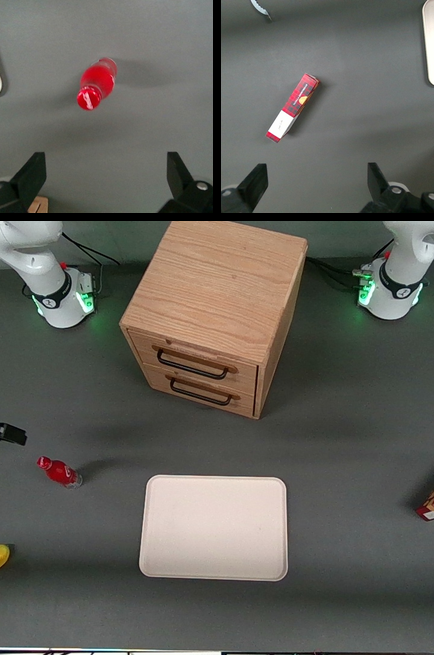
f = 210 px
(1) how much the gripper must go left-right, up-down and front-back for touching the cap at [88, 98] in cm? Use signs: + is left and up and forward.
Solution: +2.2, +2.8, +8.1
